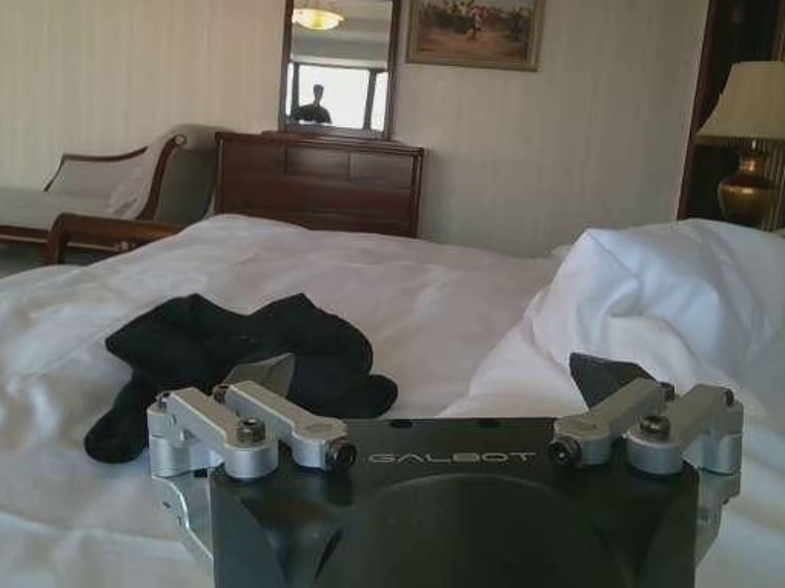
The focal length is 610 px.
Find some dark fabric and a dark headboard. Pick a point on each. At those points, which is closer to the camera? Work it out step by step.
Dark fabric: at (185, 343), depth ~ 63.6 cm
Dark headboard: at (344, 184), depth ~ 326.0 cm
Compare the depths: 63.6 < 326.0
Answer: dark fabric
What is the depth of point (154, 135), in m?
3.785
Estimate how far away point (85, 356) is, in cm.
69.2
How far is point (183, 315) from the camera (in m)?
0.734
